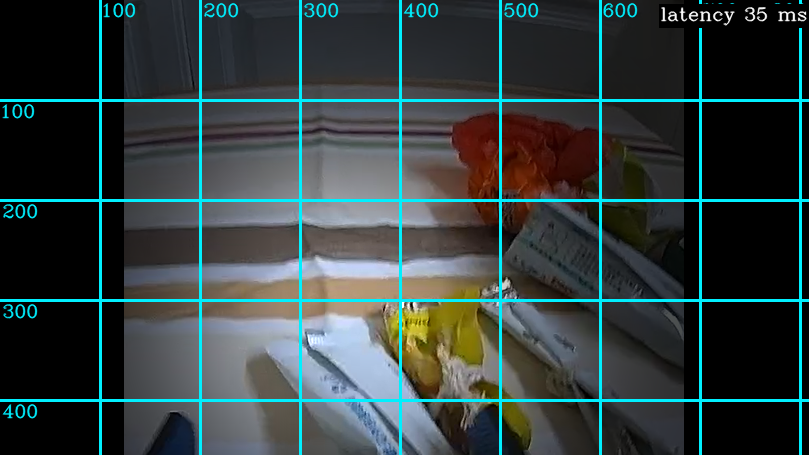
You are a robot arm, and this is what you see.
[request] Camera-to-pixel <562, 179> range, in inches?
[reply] 10.4 in
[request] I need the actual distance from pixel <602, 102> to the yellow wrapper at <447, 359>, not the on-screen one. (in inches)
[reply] 15.6 in
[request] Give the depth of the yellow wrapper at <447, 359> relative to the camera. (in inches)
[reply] 6.2 in
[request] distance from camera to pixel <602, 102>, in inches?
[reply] 18.2 in
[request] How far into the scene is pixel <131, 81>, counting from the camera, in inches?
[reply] 24.9 in
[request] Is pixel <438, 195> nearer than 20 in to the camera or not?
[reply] yes
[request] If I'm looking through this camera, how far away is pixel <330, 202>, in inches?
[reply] 10.2 in
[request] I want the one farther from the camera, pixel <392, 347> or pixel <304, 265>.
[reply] pixel <304, 265>
